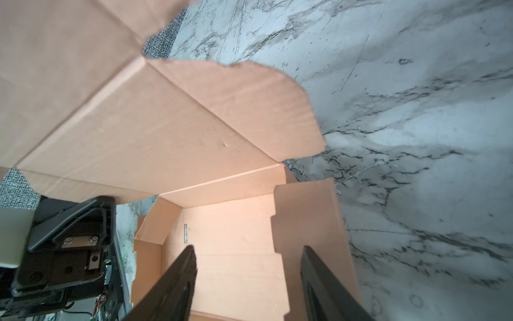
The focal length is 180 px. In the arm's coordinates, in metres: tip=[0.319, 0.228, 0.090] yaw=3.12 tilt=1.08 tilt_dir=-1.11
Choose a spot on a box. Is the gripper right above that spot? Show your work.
Box: pixel (120, 125)
Where the gripper would land: (313, 254)
Error right in the picture ≈ -0.011 m
Error up in the picture ≈ 0.047 m
Picture right, in the arm's axes = (cos(yaw), sin(yaw)) = (cos(3.12), sin(3.12)) = (-1.000, 0.022)
Picture up, in the arm's axes = (-sin(yaw), cos(yaw)) = (-0.022, -1.000)
Move = error right × picture right + error up × picture up = -0.011 × (-1.000, 0.022) + 0.047 × (-0.022, -1.000) = (0.010, -0.047) m
Target = tip + move = (0.319, 0.228) + (0.010, -0.047) = (0.329, 0.181) m
Length of the move = √(0.010² + (-0.047)²) = 0.048 m
Lined up (within 0.02 m)? 0.048 ≥ 0.02, so no
